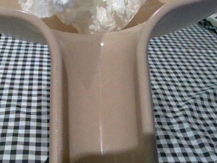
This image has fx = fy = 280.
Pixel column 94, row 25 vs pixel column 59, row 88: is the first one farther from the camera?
Yes.
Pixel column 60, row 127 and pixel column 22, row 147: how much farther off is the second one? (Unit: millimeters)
The range offset of pixel column 22, row 147 beyond pixel column 60, row 127 is 396 millimeters.
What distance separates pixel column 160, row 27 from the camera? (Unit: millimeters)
Pixel column 160, row 27 lies at roughly 99 millimeters from the camera.
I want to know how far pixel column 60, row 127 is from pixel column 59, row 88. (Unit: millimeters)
A string stretched from pixel column 60, row 127 to pixel column 59, row 88 would measure 12 millimeters.
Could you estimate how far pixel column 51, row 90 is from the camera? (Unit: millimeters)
The distance between the lens and pixel column 51, row 90 is 81 millimeters.
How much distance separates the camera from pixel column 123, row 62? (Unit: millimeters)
From the lens, pixel column 123, row 62 is about 99 millimeters away.
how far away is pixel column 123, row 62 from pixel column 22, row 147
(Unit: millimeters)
The 3D distance between pixel column 22, row 147 and pixel column 123, row 62 comes to 422 millimeters.
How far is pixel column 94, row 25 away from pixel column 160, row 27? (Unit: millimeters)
Pixel column 94, row 25 and pixel column 160, row 27 sit about 32 millimeters from each other.
